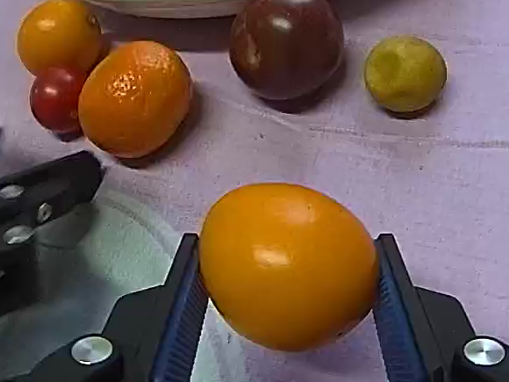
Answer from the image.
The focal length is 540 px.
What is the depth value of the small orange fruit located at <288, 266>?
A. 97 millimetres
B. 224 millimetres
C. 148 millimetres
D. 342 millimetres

A

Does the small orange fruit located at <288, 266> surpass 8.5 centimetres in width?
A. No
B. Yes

A

